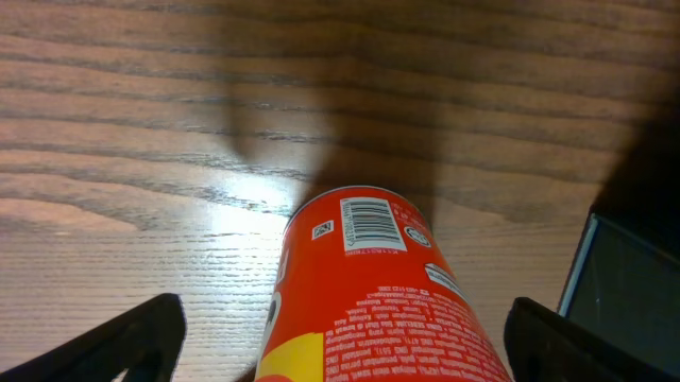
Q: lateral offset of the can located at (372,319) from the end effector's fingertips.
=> Right: 0.3 in.
